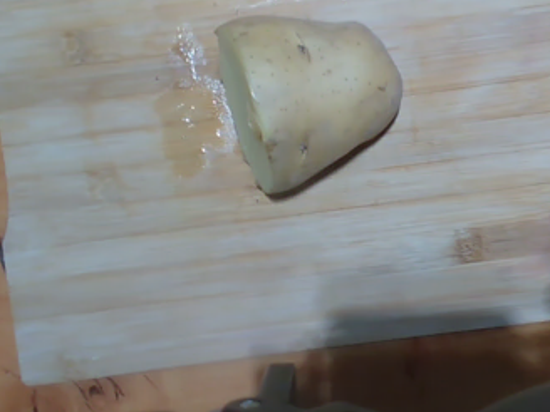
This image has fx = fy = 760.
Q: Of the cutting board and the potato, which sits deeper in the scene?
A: The cutting board.
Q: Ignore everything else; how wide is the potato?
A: 8.2 centimetres.
